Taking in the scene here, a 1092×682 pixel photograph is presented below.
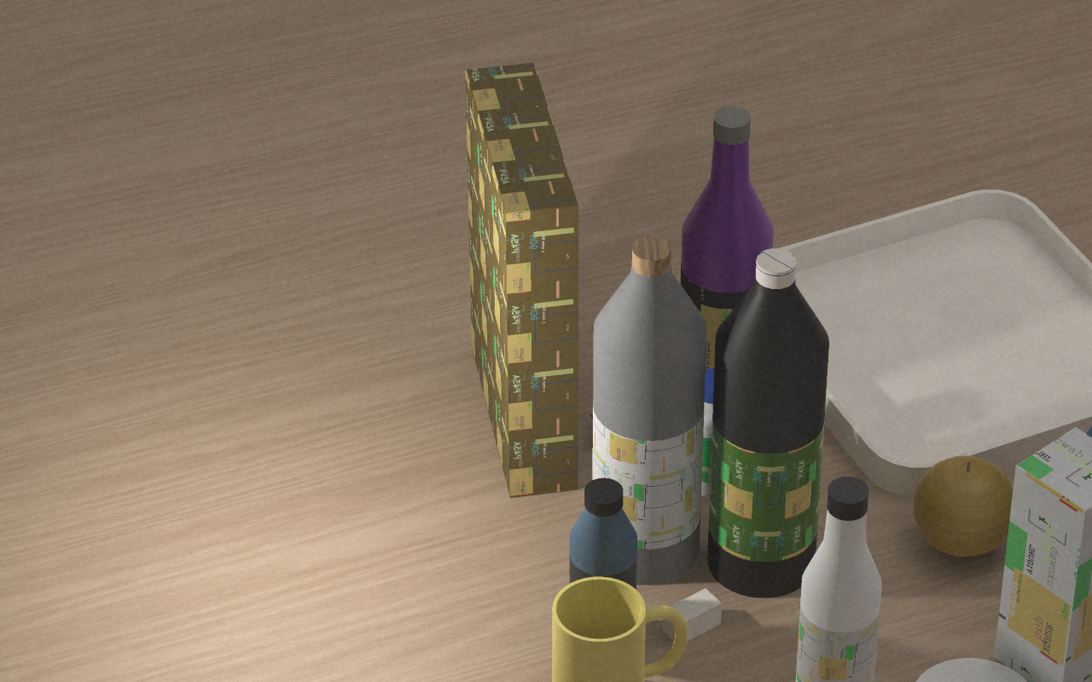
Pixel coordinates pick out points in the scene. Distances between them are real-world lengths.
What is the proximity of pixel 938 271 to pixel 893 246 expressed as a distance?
0.052 meters

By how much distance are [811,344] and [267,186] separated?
75.2cm

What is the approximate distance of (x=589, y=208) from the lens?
3100 mm

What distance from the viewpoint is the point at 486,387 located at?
286.3 centimetres

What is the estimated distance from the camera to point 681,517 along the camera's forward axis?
2671 mm

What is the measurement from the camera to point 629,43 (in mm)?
3309

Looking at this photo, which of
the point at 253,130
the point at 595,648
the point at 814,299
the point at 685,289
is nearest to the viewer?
the point at 595,648

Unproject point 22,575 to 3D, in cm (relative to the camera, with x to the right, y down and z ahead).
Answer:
(-42.6, 19.1, 271.8)

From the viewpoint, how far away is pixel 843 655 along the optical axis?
8.252ft

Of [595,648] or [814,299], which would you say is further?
[814,299]

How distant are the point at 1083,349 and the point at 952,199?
210 millimetres

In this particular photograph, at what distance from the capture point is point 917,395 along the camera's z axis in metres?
2.884

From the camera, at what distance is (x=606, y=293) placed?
3001 mm

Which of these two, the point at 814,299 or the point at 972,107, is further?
the point at 972,107

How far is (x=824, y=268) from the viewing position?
3.023 meters

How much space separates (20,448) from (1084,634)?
913 millimetres

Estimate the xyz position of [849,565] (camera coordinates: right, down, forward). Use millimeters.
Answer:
(224, 166, 2473)
